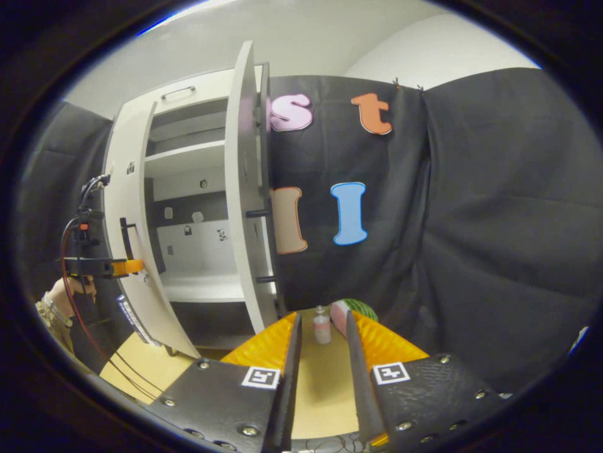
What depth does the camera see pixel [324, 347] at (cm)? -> 53.1
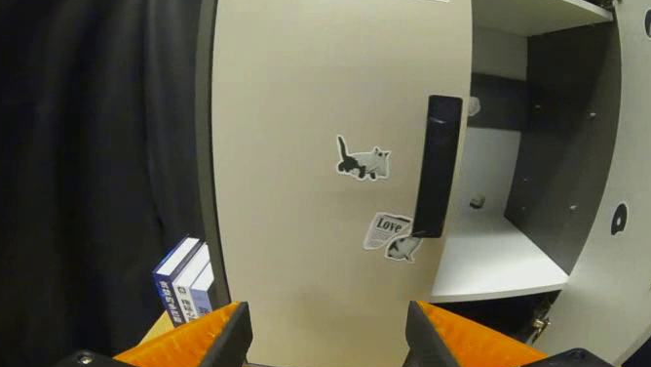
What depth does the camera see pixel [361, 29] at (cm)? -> 25.3
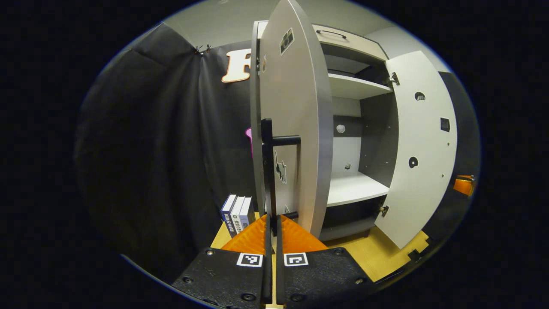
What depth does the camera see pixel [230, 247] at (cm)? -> 6.8
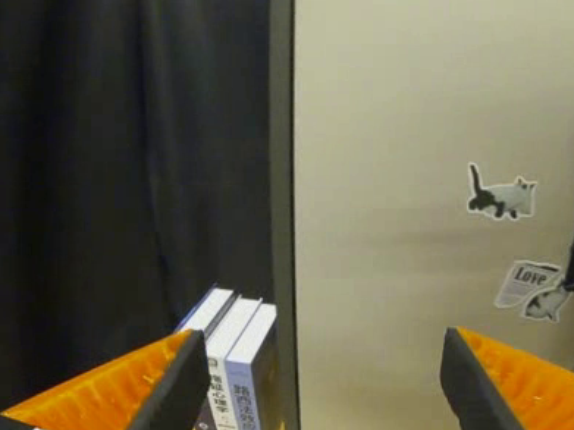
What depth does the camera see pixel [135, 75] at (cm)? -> 82.5
